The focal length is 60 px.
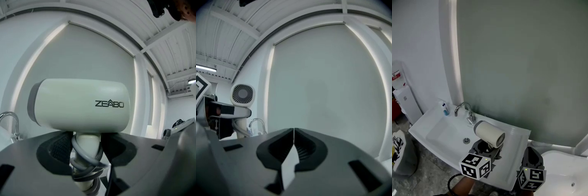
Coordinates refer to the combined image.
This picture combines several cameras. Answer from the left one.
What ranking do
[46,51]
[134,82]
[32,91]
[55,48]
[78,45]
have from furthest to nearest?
1. [134,82]
2. [78,45]
3. [55,48]
4. [46,51]
5. [32,91]

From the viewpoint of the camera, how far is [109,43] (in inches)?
37.11

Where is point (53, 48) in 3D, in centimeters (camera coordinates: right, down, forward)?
(-47.6, -57.8, 47.6)

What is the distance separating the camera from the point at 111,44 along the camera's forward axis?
3.142 feet

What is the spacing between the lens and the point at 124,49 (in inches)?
45.26

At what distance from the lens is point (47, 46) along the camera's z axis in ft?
1.452

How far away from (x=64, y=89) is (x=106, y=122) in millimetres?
58

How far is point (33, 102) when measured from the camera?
4.9cm

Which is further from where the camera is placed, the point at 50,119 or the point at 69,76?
the point at 69,76

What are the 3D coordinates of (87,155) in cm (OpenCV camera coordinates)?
(-1.0, 7.3, 6.2)

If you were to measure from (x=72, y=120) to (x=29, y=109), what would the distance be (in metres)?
0.061

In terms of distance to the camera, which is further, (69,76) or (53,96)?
(69,76)

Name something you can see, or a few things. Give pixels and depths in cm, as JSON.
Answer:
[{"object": "handle", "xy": [87, 147], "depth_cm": 6.6}]

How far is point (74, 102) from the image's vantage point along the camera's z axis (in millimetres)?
58

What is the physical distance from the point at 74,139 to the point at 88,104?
5.6 centimetres

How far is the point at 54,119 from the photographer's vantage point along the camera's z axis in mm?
55

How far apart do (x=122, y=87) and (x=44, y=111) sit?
0.097m

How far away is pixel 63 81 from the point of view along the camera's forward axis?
6.4 centimetres
